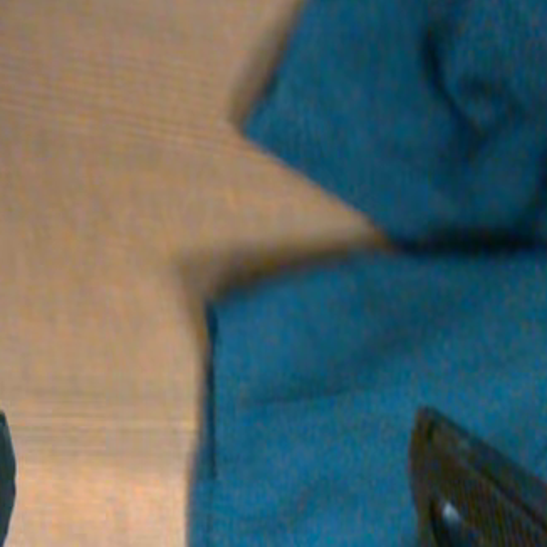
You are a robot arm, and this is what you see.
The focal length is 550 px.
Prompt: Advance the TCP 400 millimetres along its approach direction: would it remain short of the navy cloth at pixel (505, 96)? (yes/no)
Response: No.

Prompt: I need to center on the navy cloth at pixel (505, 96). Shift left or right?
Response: Right.

